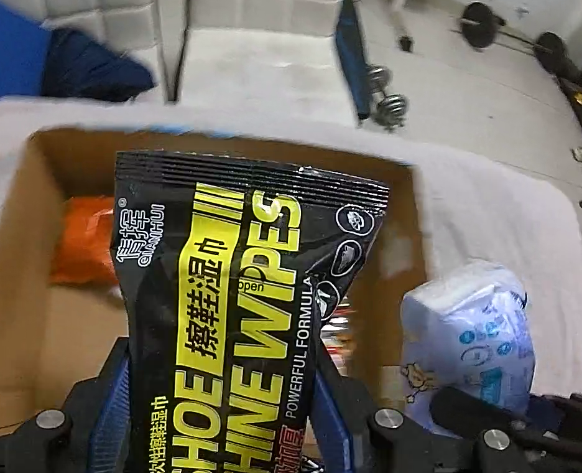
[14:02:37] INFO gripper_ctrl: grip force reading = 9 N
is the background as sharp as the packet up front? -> no, the background looks blurrier than the packet.
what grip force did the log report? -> 9 N
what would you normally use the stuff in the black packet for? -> cleaning and shining shoes
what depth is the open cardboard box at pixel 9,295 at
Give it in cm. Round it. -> 23
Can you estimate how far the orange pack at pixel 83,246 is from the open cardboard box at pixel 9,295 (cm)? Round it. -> 8
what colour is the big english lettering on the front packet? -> yellow
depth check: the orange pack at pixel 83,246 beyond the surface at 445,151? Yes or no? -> No.
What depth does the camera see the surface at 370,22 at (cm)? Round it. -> 173
